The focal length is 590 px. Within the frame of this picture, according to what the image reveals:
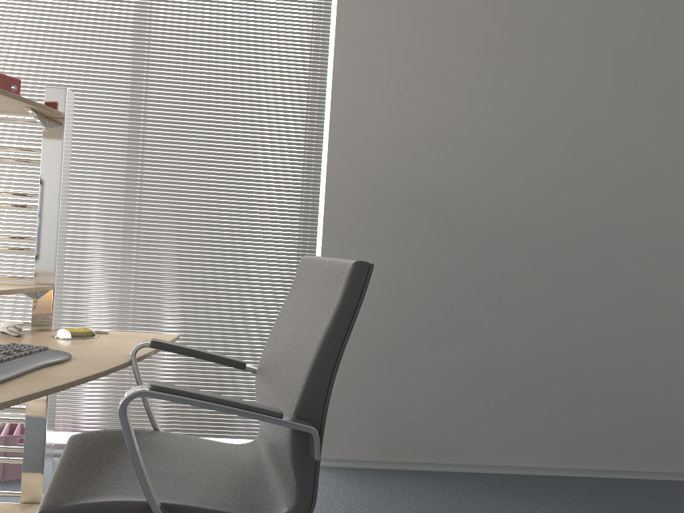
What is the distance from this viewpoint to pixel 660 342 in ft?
10.1

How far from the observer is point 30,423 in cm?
203

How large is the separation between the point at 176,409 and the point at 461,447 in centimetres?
146

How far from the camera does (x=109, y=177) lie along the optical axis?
2942 millimetres

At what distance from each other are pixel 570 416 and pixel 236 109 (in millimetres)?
2310

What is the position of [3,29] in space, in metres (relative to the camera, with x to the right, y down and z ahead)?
(-1.66, -1.11, 2.90)

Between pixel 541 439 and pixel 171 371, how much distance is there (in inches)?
75.2

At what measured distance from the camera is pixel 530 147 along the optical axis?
9.88 ft

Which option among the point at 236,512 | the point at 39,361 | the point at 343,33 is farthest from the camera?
the point at 343,33

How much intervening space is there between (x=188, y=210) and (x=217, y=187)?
19 cm

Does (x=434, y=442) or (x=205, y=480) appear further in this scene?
(x=434, y=442)

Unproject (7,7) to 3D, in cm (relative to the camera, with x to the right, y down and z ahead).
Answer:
(-164, -122, 290)

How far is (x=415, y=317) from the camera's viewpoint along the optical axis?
2981mm

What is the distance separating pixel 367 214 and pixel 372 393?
90 centimetres

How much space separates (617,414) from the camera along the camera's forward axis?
10.0 ft

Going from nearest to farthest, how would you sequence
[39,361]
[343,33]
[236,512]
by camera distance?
[236,512] → [39,361] → [343,33]

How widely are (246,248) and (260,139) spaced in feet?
1.83

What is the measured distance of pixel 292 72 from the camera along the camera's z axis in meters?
2.99

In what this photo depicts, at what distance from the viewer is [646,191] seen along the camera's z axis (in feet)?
10.0

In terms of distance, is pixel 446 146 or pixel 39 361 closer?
pixel 39 361

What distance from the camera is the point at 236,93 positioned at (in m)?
2.98

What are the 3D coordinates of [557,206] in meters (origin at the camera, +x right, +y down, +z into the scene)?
(1.10, -0.26, 3.02)

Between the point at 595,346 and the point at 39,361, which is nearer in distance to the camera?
the point at 39,361
